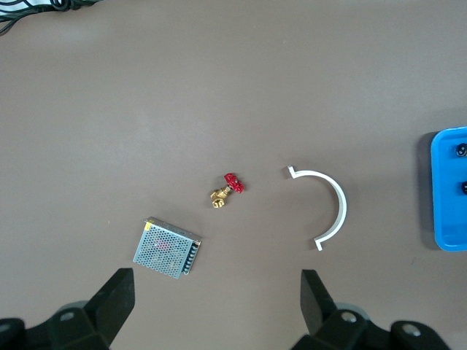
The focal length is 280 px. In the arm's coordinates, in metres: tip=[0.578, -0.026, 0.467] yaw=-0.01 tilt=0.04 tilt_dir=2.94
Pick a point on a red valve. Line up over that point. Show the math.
Red valve: at (234, 182)
Where the gripper would land: (239, 190)
Offset right in the picture ≈ -0.010 m
Offset up in the picture ≈ 0.018 m
Picture right, in the arm's axes = (cos(yaw), sin(yaw)) = (cos(-0.01), sin(-0.01)) = (1.000, -0.010)
Picture up, in the arm's axes = (-sin(yaw), cos(yaw)) = (0.010, 1.000)
Move = offset right × picture right + offset up × picture up = -0.010 × (1.000, -0.010) + 0.018 × (0.010, 1.000) = (-0.010, 0.018) m
Goal = tip + move = (0.578, -0.026) + (-0.010, 0.018) = (0.568, -0.008) m
Length of the move = √((-0.010)² + 0.018²) = 0.021 m
Already lined up (within 0.02 m)? 0.021 ≥ 0.02, so no
